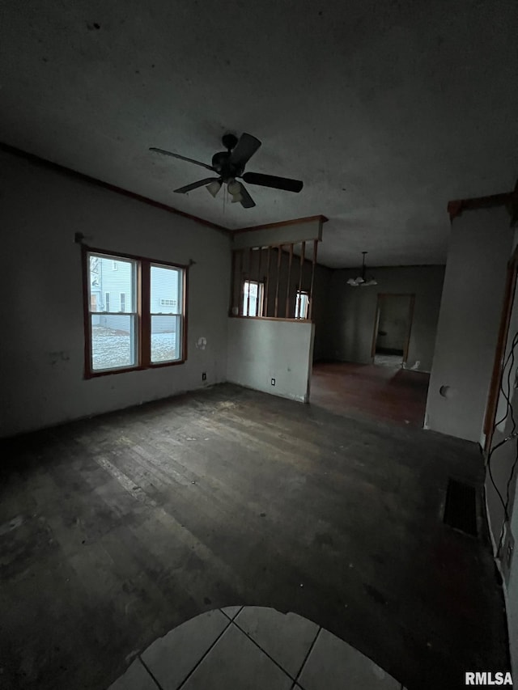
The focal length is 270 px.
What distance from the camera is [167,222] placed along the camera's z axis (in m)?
4.01

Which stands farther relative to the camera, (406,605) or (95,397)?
(95,397)

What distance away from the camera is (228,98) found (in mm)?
1843

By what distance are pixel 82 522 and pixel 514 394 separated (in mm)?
3009

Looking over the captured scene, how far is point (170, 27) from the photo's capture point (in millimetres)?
1409

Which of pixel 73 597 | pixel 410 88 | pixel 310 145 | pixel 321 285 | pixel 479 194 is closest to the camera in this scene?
pixel 73 597

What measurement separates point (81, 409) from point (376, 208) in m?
4.61

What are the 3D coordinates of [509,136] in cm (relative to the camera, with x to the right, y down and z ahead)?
(185, -154, 201)

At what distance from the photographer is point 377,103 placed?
1.80m

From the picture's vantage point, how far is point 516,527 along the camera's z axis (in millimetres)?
1353

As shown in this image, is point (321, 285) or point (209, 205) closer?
point (209, 205)

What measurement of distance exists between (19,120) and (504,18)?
3201mm

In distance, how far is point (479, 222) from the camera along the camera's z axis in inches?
123

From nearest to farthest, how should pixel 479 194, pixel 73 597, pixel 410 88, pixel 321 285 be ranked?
pixel 73 597 → pixel 410 88 → pixel 479 194 → pixel 321 285

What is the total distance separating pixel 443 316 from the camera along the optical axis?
11.1 ft

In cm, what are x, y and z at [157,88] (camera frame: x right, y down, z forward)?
(-67, -169, 179)

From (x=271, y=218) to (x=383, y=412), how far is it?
340cm

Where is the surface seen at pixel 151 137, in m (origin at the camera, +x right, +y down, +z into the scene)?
(-0.91, -1.76, 2.31)

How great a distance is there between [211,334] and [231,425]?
6.68ft

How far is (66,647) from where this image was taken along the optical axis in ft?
3.76

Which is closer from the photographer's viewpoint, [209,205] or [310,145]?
[310,145]

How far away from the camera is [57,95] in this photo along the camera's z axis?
75.0 inches

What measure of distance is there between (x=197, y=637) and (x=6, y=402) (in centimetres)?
294
